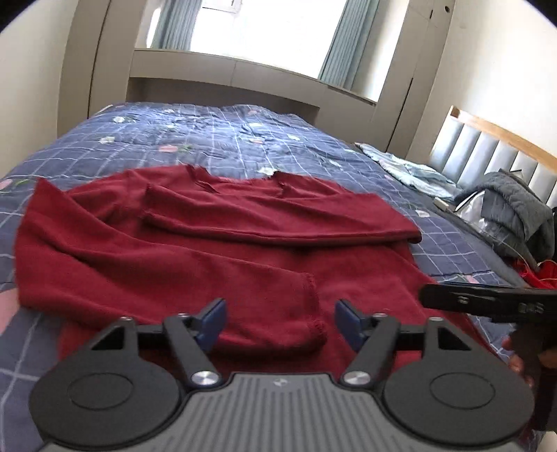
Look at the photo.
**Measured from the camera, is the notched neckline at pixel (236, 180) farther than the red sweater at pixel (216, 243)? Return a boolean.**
True

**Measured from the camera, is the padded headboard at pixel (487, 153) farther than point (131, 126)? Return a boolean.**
True

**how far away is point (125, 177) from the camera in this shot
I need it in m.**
0.292

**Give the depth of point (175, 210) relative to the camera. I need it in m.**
0.270

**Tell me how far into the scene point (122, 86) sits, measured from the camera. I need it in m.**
1.223

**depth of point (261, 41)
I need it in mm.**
1739

